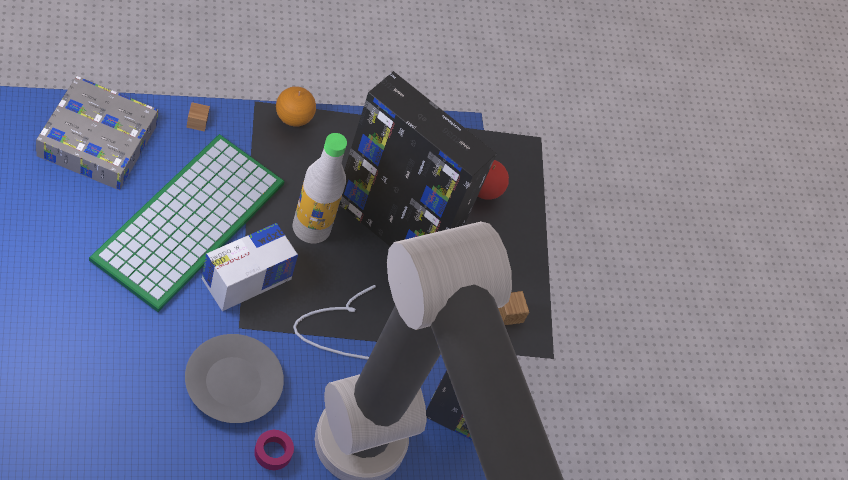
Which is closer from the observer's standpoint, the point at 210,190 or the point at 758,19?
the point at 210,190

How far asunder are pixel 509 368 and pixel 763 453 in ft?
5.37

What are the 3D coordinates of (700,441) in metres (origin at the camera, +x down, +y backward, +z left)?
(0.418, -3.047, -0.574)

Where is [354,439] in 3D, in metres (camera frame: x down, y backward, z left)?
(0.264, -1.943, 0.092)

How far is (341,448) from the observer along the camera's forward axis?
2.00 meters

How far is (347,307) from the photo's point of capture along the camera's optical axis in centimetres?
220.0

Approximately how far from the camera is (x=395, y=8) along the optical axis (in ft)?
11.41

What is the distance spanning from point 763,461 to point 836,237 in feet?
2.09

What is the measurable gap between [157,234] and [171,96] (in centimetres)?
26.9

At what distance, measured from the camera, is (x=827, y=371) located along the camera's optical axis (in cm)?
320.7

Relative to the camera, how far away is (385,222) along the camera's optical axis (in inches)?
88.27

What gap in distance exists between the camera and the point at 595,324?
10.303 ft

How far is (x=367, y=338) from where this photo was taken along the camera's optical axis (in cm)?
218.5

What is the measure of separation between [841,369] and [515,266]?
1.22 m

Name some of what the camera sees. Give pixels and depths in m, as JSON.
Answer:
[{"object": "bottle", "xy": [321, 192], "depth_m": 2.132}, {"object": "block", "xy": [198, 116], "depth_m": 2.292}]

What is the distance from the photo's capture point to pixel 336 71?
3.34 metres

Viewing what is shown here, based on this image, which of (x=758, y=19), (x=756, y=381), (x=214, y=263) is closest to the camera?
(x=214, y=263)

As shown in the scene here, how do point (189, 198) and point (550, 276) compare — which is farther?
point (550, 276)
